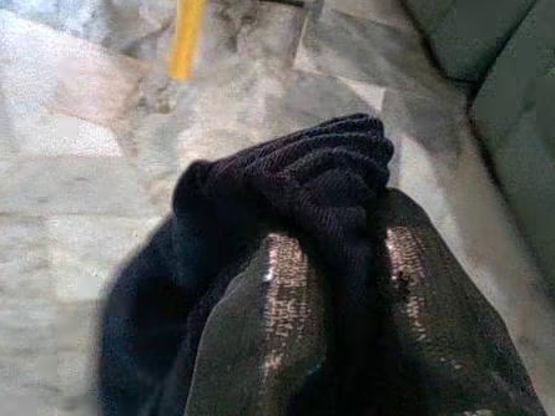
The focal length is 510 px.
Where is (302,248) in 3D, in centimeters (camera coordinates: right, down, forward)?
(0.4, 0.6, 7.0)

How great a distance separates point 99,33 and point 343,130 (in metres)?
1.09

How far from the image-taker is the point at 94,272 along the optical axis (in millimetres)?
799

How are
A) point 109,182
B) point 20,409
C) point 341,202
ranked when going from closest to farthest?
point 341,202 → point 20,409 → point 109,182

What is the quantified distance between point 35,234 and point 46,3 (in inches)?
21.35

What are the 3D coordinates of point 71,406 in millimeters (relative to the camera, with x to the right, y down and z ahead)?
(-269, 260, 689)

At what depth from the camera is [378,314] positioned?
0.221 feet

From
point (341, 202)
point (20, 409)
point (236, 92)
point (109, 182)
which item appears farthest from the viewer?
point (236, 92)

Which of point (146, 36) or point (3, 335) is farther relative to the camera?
point (146, 36)

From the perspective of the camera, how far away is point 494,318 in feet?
0.21

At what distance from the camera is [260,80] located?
1129 millimetres

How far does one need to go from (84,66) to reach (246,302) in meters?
1.04

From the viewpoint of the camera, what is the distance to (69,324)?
0.75m

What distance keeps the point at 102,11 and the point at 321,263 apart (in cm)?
117.6

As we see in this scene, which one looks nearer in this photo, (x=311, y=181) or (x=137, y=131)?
(x=311, y=181)

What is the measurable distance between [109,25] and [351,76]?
1.891 ft

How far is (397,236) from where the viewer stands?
2.83 inches

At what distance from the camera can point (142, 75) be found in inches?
40.37

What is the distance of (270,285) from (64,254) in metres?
0.81

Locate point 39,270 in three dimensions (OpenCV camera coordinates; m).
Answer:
(-0.357, 0.094, 0.779)

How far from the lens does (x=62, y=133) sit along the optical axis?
0.90 m

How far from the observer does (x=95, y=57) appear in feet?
3.33

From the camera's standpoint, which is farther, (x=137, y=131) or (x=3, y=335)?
(x=137, y=131)
